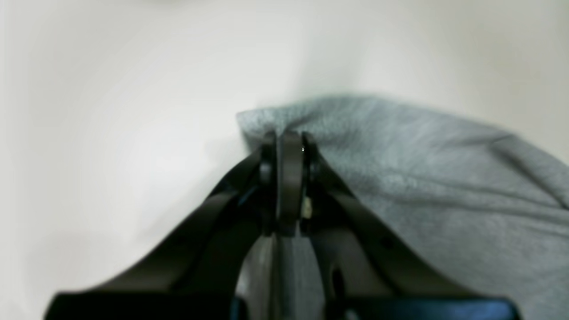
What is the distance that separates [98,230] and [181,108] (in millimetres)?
110

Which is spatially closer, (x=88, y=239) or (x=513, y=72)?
(x=88, y=239)

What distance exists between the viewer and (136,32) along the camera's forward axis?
0.203 m

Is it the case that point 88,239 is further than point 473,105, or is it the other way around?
point 473,105

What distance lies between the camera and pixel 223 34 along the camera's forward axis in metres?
0.221

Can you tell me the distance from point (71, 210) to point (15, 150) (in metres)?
0.059

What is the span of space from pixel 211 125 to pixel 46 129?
0.387 feet

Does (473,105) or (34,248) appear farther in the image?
(473,105)

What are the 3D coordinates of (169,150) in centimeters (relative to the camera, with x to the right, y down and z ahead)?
(-9.6, -0.9, 19.3)

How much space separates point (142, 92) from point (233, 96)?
7.3 cm

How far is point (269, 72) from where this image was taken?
0.225 metres

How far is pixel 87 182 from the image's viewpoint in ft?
0.580

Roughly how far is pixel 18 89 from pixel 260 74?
0.184 m

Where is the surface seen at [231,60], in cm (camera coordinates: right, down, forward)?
(-5.2, -9.3, 21.9)

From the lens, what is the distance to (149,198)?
0.603 ft

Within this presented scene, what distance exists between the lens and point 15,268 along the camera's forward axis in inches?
6.22

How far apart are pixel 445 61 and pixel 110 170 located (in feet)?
1.124

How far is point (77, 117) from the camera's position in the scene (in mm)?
182

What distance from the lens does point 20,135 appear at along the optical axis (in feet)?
0.563

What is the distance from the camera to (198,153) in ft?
0.649

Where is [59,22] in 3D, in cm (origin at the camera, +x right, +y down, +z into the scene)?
(-18.5, -11.3, 19.0)
